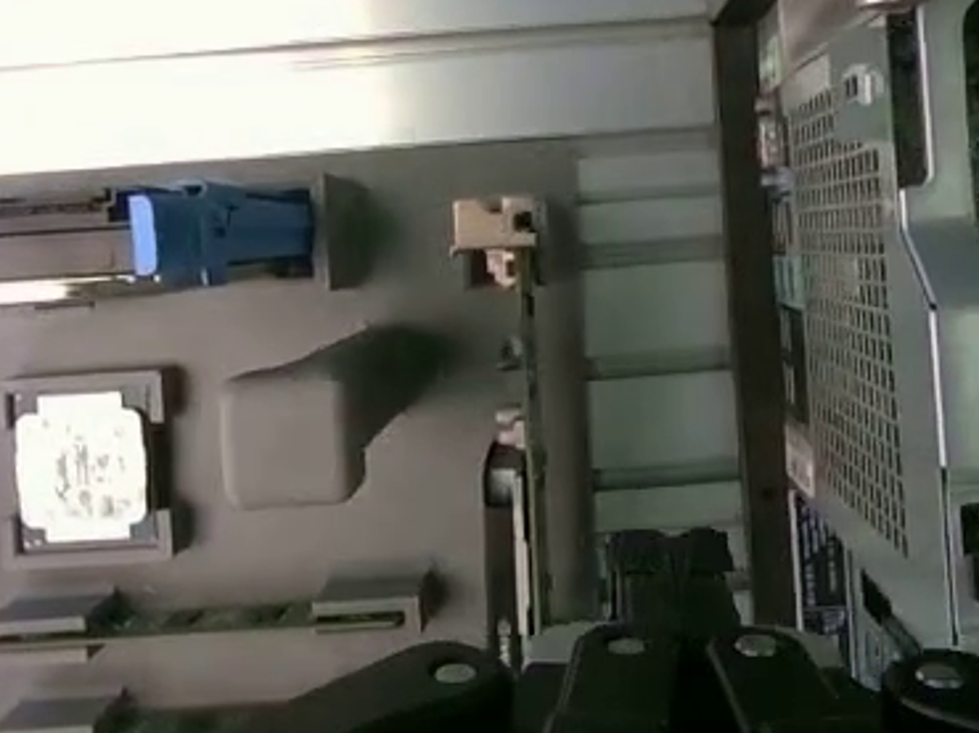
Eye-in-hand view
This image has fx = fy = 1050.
| the square silver processor chip located at (83, 461) - width | 44 millimeters |
| depth reading for the square silver processor chip located at (83, 461) | 345 millimeters |
